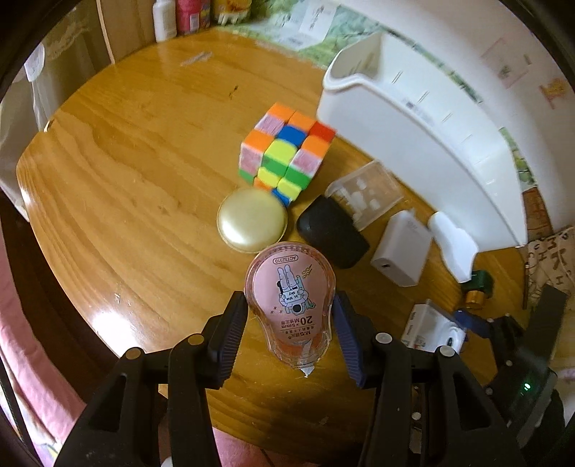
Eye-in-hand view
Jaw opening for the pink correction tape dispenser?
around 4.3 cm
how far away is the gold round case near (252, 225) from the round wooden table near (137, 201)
around 11.3 cm
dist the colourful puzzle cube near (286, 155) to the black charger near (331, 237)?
around 7.1 cm
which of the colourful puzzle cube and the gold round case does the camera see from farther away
the gold round case
